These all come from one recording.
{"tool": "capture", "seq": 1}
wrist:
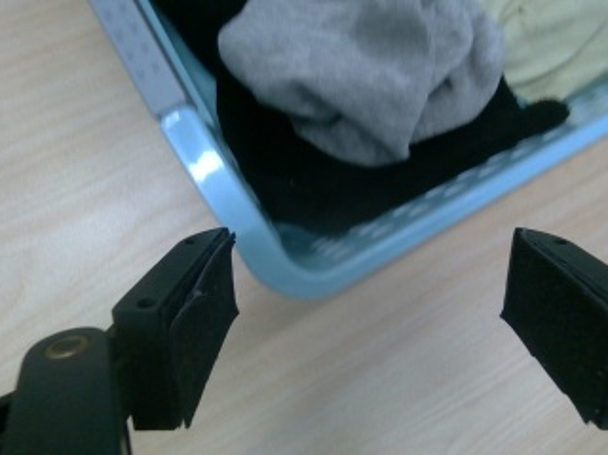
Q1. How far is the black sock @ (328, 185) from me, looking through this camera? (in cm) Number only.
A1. 17.2

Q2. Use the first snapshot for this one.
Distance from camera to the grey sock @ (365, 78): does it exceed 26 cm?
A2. nope

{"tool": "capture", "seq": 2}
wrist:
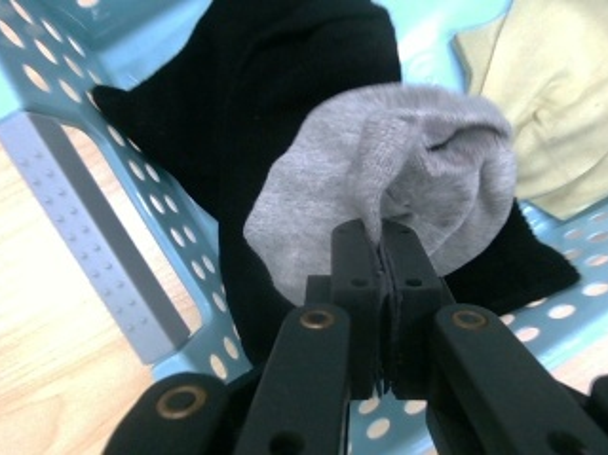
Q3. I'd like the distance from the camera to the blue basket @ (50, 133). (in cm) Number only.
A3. 12.1

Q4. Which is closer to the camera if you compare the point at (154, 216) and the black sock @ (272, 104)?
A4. point at (154, 216)

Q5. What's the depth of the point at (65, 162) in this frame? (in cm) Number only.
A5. 12.0

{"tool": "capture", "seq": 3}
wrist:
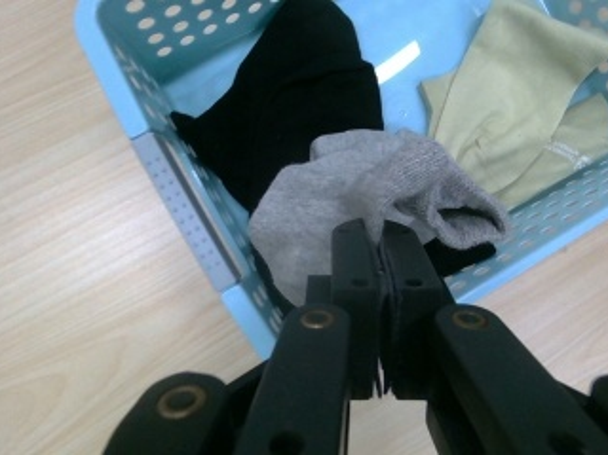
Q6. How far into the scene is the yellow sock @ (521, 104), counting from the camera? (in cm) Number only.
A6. 27.2

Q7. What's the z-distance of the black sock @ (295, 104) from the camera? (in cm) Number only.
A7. 25.3

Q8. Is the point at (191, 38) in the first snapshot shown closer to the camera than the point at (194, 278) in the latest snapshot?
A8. yep

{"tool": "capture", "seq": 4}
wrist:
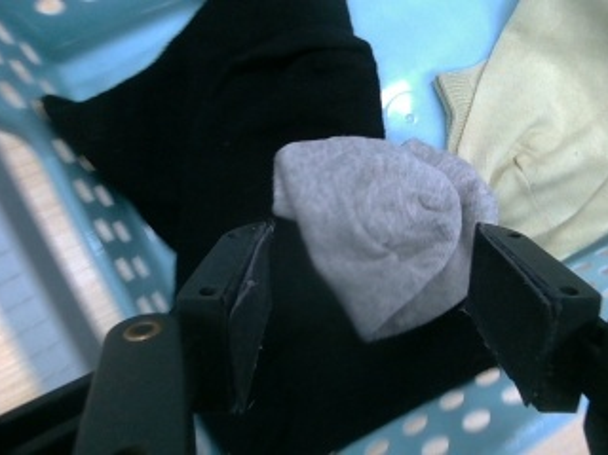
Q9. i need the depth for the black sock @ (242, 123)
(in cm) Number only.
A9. 17.0

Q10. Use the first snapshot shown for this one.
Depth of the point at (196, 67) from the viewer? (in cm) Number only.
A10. 19.0

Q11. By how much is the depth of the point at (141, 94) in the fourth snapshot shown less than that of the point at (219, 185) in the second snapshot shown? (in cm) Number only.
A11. 3.1

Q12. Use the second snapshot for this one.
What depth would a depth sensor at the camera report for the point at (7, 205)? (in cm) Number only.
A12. 19.7

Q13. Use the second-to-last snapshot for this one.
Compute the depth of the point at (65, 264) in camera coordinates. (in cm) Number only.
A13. 26.5

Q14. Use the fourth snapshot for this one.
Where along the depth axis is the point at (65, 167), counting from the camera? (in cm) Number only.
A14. 13.8

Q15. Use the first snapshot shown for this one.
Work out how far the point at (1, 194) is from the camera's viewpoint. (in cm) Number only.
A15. 18.6

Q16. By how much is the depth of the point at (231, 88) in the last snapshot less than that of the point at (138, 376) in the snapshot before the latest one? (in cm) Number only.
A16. 10.1

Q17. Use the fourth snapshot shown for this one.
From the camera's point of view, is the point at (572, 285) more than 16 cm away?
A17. nope

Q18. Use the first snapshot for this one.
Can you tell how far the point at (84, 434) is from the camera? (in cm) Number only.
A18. 4.9

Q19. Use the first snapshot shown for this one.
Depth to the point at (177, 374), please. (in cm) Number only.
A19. 7.0

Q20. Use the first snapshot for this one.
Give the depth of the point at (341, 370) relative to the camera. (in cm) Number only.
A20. 20.5

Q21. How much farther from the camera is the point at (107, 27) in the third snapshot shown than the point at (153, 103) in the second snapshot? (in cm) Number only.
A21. 3.9

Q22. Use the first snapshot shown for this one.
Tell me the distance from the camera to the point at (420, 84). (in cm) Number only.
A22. 15.8

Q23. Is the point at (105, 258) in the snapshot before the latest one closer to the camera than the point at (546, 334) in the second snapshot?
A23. nope

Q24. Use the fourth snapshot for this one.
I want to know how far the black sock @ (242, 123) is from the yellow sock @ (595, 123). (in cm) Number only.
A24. 16.7

